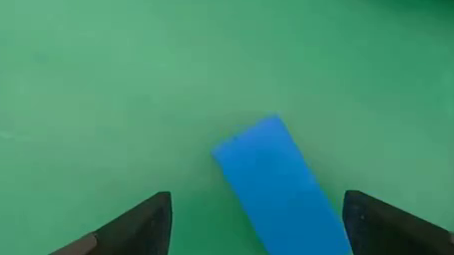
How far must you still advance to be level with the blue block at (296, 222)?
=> 0.010 m.
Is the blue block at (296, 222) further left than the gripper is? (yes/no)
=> No.
